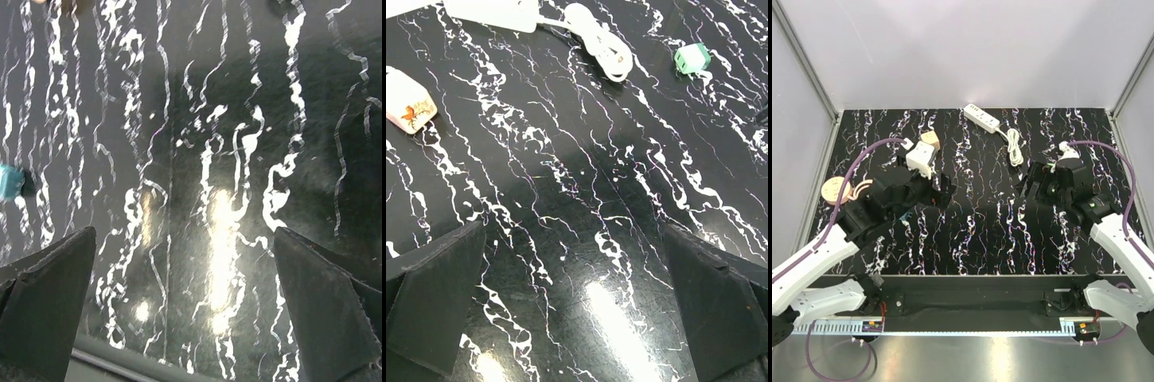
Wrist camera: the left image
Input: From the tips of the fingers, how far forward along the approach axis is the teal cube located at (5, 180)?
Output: 0.225 meters
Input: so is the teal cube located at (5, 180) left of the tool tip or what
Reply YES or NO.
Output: YES
